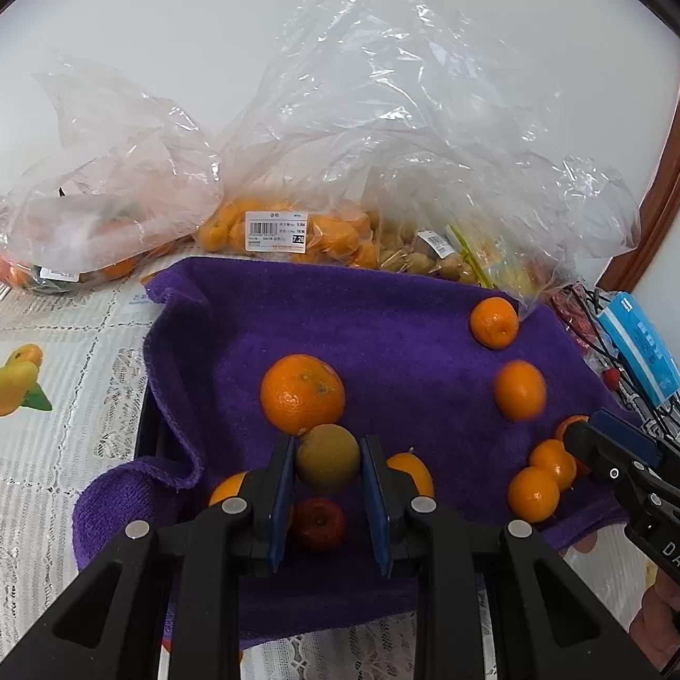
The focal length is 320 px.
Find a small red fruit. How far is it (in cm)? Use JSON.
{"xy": [318, 527], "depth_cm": 11.9}
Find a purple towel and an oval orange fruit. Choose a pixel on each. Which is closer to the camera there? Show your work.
Purple towel: at (417, 378), depth ≈ 21.2 cm
Oval orange fruit: at (301, 395), depth ≈ 14.8 cm
Compare the depths: 14.8 < 21.2
Closer to the camera: oval orange fruit
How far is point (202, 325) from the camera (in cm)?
17.7
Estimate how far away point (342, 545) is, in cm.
13.1
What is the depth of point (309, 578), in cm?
11.8
